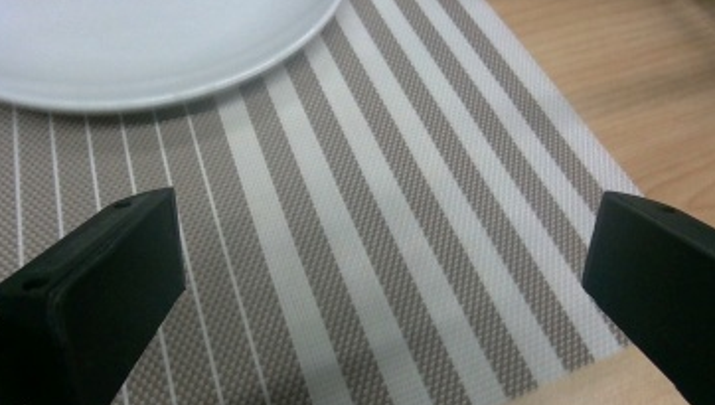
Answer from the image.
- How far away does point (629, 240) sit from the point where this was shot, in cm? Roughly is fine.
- ~8cm.
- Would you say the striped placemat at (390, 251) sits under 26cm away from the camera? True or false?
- True.
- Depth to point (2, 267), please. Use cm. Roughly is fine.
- ~14cm.
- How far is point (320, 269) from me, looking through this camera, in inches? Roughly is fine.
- ~6in.
